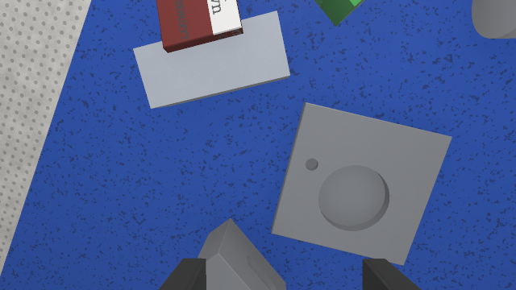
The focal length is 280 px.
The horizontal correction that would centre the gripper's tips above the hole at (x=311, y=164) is 4.3 cm.
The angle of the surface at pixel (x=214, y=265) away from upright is 90°.
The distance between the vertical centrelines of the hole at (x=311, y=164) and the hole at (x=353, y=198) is 3.6 cm.
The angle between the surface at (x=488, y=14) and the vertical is 0°.
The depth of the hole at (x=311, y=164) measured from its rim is 0.5 cm.
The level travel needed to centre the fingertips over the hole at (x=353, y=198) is 5.0 cm.
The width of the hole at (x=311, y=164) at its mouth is 0.8 cm.
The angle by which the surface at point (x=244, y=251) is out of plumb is 0°.
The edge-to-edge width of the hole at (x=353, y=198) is 4.6 cm.
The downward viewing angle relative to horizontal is 79°.
